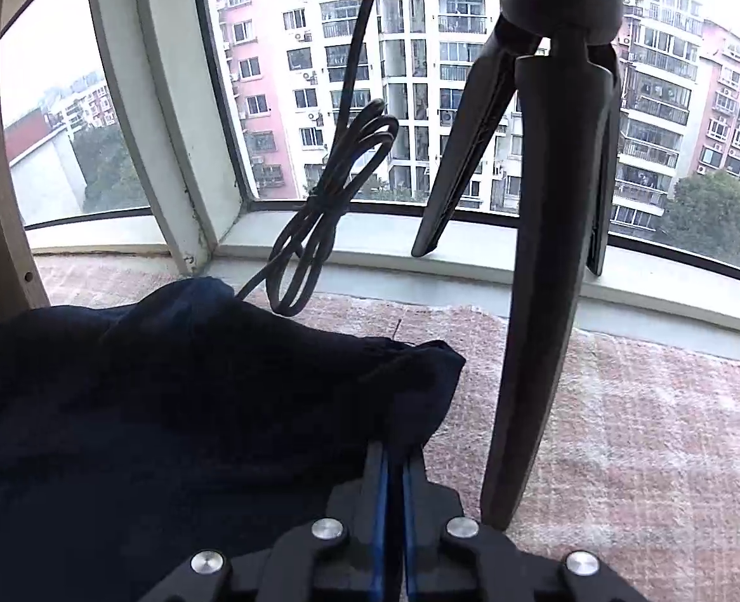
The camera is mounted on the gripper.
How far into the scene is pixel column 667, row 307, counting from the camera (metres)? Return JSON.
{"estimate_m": 0.166}
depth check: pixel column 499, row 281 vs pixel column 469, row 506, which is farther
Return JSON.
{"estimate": "pixel column 499, row 281"}
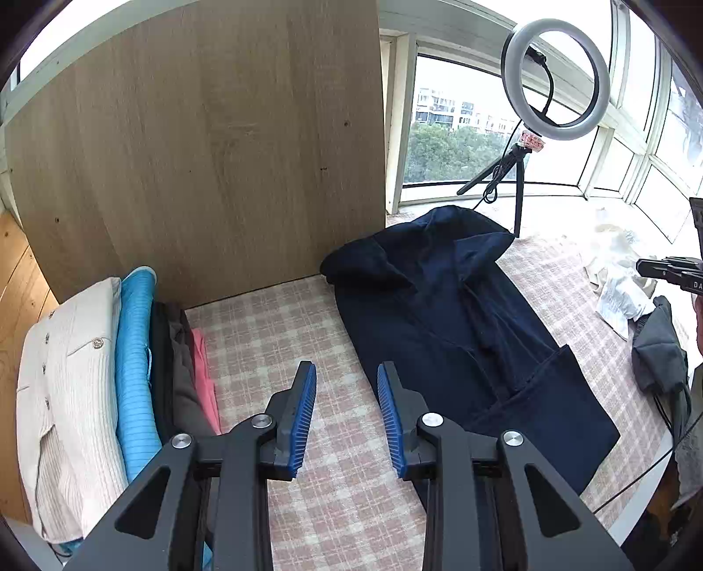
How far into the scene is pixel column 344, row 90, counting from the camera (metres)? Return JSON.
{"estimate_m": 0.216}
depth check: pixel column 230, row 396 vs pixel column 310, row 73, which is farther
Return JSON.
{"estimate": "pixel column 230, row 396"}
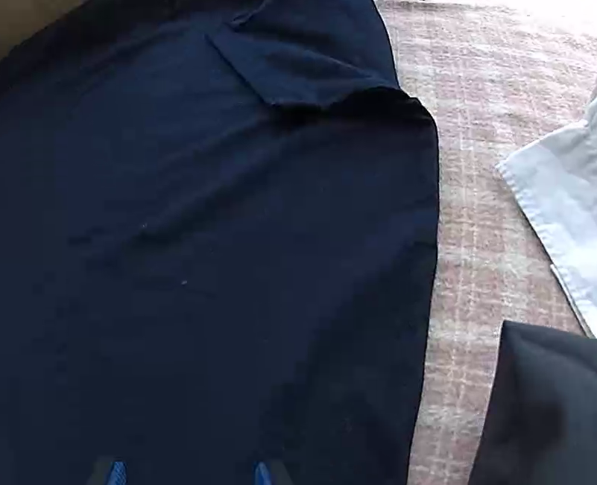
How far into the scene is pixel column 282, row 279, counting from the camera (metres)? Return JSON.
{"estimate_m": 0.206}
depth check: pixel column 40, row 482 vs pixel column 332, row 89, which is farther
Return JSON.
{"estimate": "pixel column 332, row 89"}
